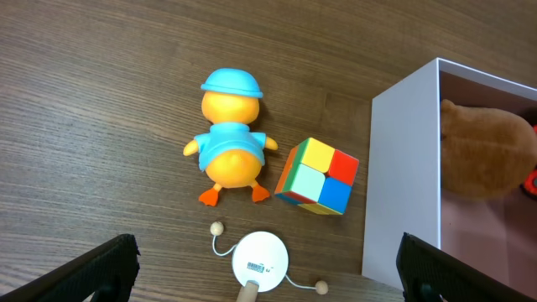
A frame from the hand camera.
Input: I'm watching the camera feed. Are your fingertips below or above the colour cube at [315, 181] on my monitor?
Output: The fingertips appear below the colour cube at [315, 181] in the picture.
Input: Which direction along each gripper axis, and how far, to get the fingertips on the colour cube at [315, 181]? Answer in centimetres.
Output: Shift 3.9 centimetres to the right, 4.7 centimetres down and 11.7 centimetres forward.
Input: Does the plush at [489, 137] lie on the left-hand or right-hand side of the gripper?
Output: Right for the plush at [489, 137].
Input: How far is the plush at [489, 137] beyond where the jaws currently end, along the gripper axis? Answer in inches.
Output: Looks like 6.4 inches.
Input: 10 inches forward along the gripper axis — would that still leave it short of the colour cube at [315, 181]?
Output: No.
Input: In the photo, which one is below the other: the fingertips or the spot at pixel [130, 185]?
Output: In the photo, the fingertips are below the spot at pixel [130, 185].
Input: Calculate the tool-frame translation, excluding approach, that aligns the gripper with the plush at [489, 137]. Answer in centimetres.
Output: To center the plush at [489, 137] on the tool axis, the gripper moves 20.9 centimetres to the right and 2.8 centimetres down.
